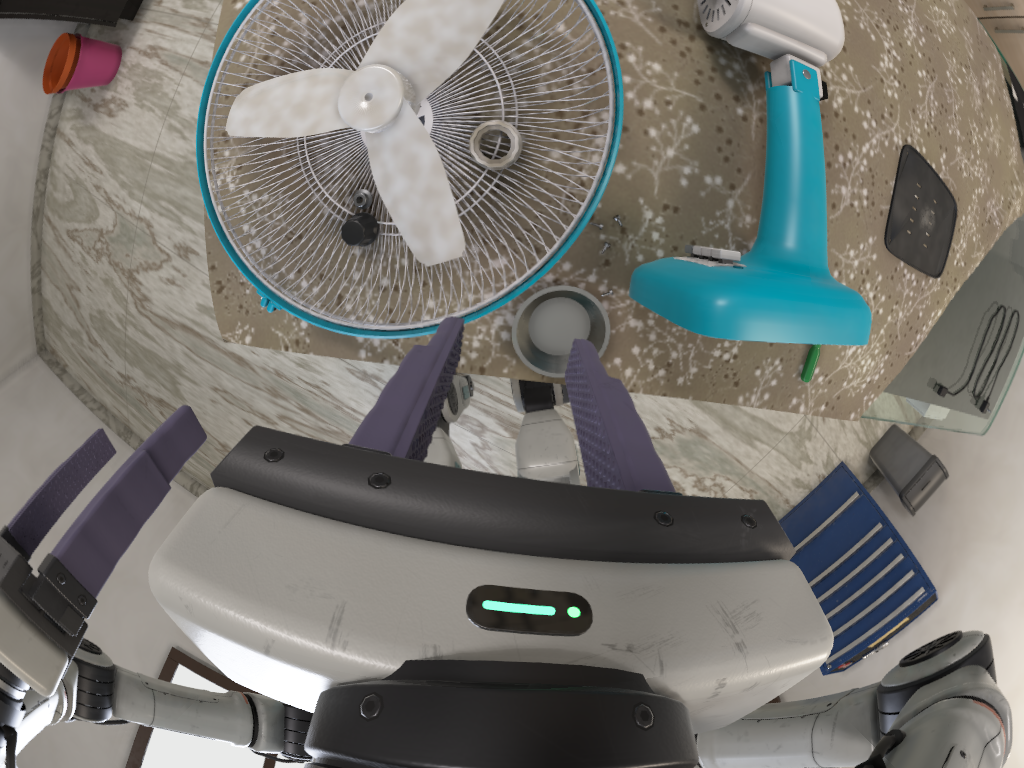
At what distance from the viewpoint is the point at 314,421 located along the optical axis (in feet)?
4.840

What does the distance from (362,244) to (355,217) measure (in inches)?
1.29

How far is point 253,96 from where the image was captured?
0.284m

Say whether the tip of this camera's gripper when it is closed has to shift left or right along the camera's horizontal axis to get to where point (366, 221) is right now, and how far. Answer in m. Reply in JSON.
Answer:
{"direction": "left", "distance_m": 0.165}

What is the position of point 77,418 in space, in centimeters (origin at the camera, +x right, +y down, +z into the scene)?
(-265.0, 21.0, 128.4)

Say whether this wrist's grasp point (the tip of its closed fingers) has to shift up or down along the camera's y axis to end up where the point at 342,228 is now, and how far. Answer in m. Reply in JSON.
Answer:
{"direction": "up", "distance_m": 0.154}

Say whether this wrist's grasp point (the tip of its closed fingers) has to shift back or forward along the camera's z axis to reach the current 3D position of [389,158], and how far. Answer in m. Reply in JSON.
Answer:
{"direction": "forward", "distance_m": 0.130}

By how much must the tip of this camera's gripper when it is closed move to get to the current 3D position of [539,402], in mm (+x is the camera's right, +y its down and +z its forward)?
(57, 59, 627)

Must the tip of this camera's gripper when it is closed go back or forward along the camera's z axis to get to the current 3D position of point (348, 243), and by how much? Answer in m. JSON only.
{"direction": "forward", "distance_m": 0.181}

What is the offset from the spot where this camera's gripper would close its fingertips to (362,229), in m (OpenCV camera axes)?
(-0.165, -0.150, 0.173)

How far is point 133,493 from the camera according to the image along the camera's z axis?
11.3 centimetres

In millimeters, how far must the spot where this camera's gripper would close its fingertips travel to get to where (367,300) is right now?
281

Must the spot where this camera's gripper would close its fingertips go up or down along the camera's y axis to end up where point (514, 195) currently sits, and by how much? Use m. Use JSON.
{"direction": "up", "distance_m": 0.193}

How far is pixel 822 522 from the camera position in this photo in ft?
5.113

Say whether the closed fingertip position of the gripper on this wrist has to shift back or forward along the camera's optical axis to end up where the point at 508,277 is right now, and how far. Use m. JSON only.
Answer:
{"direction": "forward", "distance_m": 0.243}

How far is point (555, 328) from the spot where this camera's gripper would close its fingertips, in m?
0.283

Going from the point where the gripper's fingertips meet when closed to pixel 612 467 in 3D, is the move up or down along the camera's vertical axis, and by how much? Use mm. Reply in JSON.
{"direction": "down", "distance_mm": 44}

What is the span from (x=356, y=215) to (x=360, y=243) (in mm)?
39

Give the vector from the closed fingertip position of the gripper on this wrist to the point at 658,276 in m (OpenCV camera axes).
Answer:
(0.138, -0.084, 0.136)

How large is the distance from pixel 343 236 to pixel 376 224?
0.134 ft
